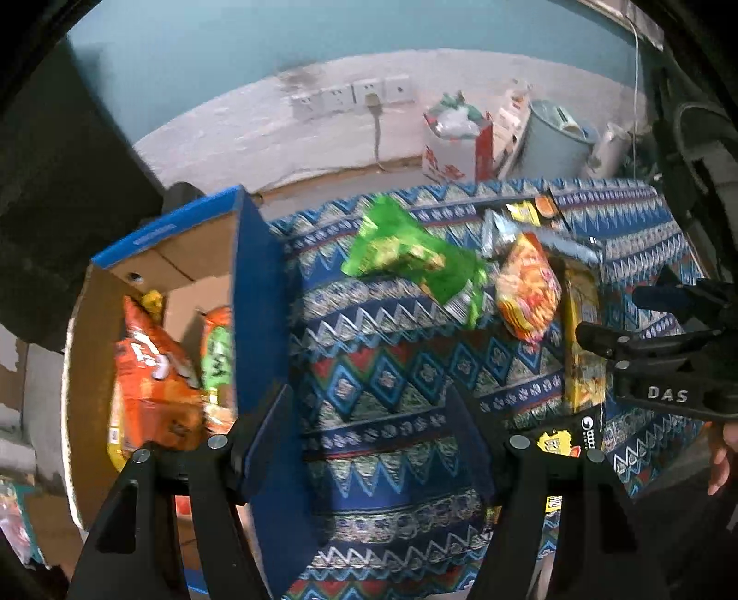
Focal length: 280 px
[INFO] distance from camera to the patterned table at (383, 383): 20.4 cm
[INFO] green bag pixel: (406, 254)
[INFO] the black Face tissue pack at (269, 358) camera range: not in view
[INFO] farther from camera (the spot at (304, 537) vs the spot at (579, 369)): the spot at (579, 369)
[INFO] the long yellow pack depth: 18.0 cm
